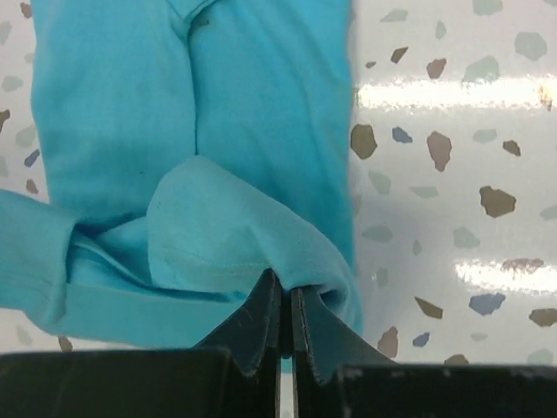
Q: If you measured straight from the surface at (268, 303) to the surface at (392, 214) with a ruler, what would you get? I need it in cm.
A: Roughly 14.4 centimetres.
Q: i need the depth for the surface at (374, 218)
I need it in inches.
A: The camera is 9.3 inches from the surface at (374, 218).
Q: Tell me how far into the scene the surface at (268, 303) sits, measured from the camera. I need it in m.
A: Approximately 0.107 metres.
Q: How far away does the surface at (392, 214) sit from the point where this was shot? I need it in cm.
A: Roughly 23.3 centimetres from the viewpoint.
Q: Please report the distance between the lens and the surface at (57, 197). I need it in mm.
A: Depth: 280 millimetres.
